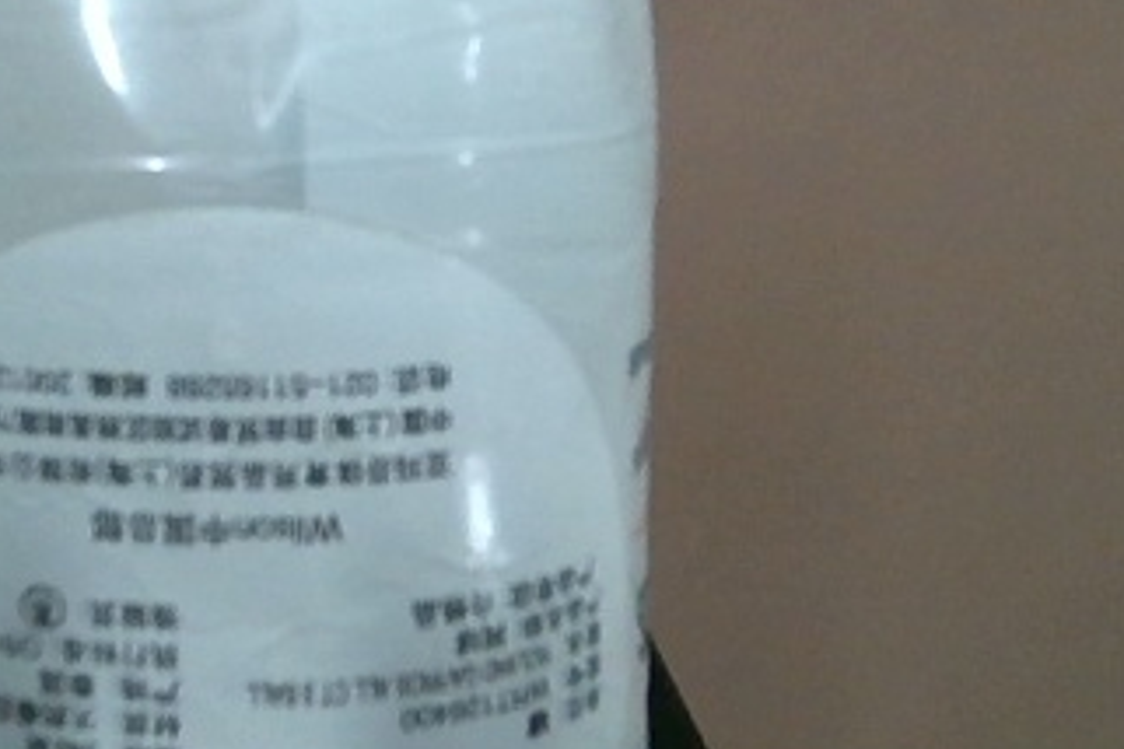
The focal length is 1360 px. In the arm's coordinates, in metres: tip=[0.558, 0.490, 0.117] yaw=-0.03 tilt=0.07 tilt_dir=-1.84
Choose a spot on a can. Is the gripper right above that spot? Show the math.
Can: at (250, 386)
Where the gripper would land: (334, 364)
Offset right in the image ≈ 0.002 m
Offset up in the image ≈ 0.057 m
Image right, in the arm's axes = (cos(yaw), sin(yaw)) = (cos(-0.03), sin(-0.03)) = (1.000, -0.030)
Image up, in the arm's axes = (-sin(yaw), cos(yaw)) = (0.030, 1.000)
Move = offset right · image right + offset up · image up = 0.002 · (1.000, -0.030) + 0.057 · (0.030, 1.000) = (0.004, 0.057) m
New position = tip + move = (0.558, 0.490) + (0.004, 0.057) = (0.562, 0.547) m
Length of the move = √(0.004² + 0.057²) = 0.057 m
Lined up (within 0.02 m)? 0.057 ≥ 0.02, so no
